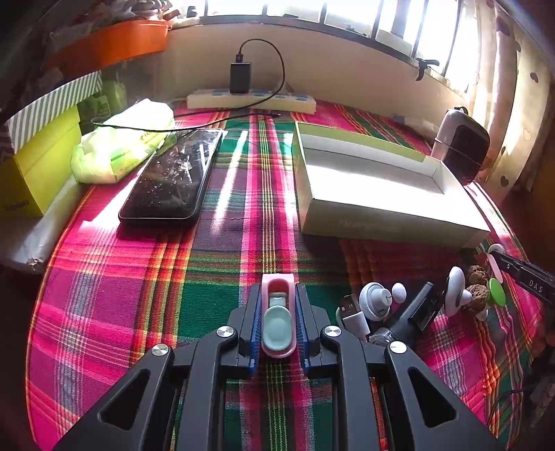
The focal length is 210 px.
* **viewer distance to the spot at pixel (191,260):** 14.1 cm
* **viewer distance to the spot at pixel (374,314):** 11.6 cm
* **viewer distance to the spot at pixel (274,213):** 17.6 cm
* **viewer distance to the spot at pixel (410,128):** 43.4 cm
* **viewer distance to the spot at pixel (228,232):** 16.0 cm
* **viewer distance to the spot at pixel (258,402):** 8.9 cm
